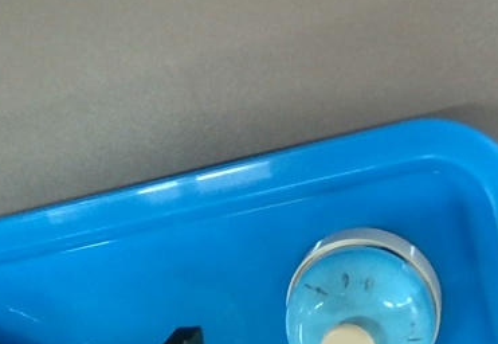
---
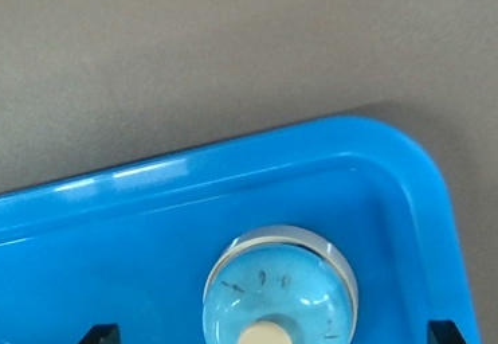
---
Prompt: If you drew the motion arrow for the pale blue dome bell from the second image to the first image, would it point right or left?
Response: right

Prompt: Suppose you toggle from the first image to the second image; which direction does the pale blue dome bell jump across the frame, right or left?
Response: left

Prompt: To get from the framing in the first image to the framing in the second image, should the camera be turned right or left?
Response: right

